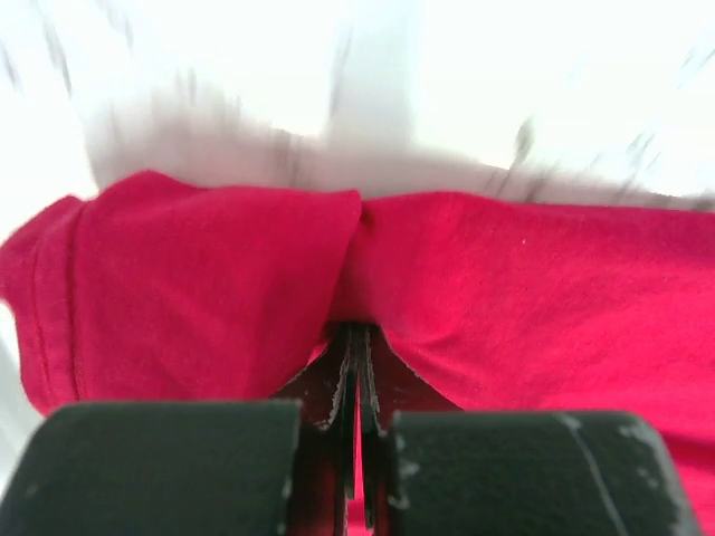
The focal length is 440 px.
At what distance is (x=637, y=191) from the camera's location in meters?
0.120

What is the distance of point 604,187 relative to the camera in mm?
120

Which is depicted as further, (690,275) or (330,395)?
(690,275)

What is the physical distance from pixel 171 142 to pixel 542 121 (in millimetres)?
98

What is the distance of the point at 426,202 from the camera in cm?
11.7

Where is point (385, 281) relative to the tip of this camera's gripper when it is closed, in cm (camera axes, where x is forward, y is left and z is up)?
(-2.7, -0.8, 1.5)

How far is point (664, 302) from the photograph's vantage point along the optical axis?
0.126 meters

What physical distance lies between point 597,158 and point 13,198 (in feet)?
0.551

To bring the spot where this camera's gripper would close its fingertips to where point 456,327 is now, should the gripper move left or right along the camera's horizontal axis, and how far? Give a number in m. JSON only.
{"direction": "right", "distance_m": 0.029}

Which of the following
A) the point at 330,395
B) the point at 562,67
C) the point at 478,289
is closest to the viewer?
the point at 330,395

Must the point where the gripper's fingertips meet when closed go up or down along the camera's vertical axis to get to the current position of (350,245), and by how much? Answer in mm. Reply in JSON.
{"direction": "up", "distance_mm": 25}

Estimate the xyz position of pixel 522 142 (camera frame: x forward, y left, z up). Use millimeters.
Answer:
(113, -41, 33)

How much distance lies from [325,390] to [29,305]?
10.5cm

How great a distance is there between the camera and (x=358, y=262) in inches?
4.78

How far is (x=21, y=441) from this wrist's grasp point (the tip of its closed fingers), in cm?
18.8

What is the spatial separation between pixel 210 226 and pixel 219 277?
1.5 centimetres

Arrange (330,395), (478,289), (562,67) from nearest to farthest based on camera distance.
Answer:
1. (330,395)
2. (562,67)
3. (478,289)

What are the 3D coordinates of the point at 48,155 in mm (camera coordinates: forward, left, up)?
(122, 89, 32)

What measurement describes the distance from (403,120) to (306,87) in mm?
26

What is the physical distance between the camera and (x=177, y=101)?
0.365ft

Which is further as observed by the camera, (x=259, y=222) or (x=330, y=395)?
(x=259, y=222)

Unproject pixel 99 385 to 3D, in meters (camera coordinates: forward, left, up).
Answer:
(0.137, 0.083, -0.037)

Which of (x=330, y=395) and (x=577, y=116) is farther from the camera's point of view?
(x=577, y=116)

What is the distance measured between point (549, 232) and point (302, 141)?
7.1 centimetres

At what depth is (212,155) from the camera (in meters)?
0.120

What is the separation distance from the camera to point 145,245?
121 mm

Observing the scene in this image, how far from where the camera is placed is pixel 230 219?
0.383ft
